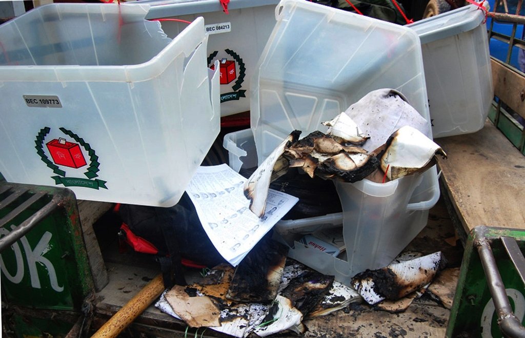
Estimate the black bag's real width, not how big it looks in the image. About 0.28 meters
